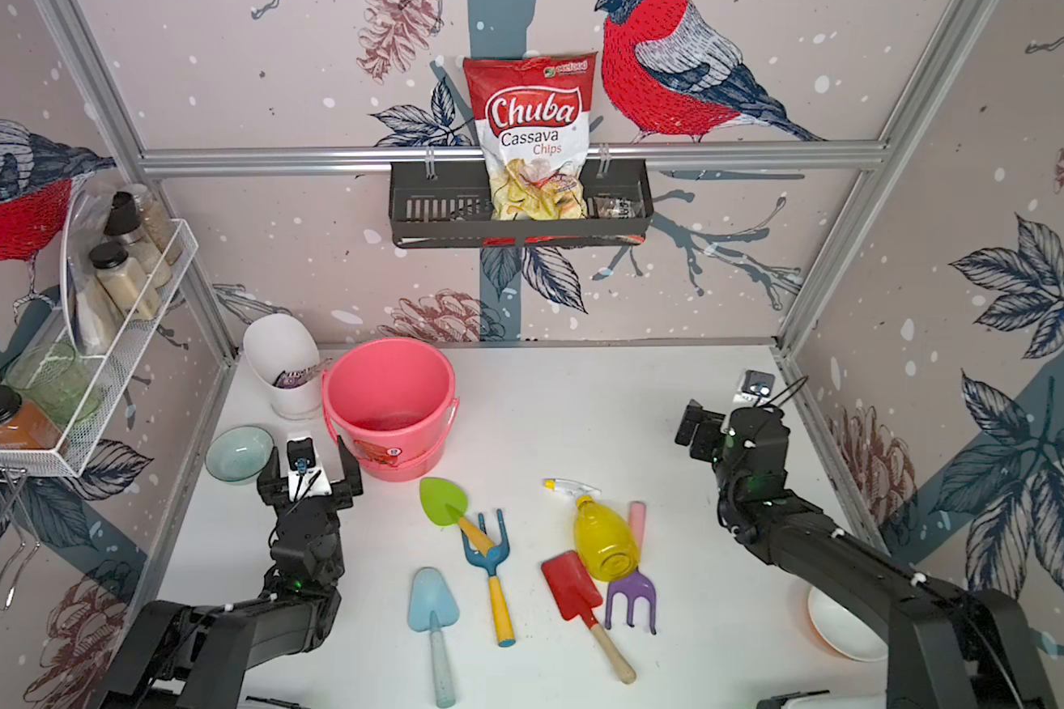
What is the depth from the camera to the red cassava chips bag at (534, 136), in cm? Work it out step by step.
Real size ≈ 15.7 cm
Opposite edges: (479, 138), (589, 135)
Size in the image = sqrt((589 - 479)^2 + (138 - 135)^2) = 110 px
Focal length ≈ 590 px
Distance from the camera = focal length * real size / size in the image = 590 * 15.7 / 110 = 84.2 cm
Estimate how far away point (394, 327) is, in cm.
125.0
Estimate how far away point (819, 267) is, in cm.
113.5
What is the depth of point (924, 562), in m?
0.922
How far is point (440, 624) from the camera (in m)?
0.864
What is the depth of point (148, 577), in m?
0.971
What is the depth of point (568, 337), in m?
1.272
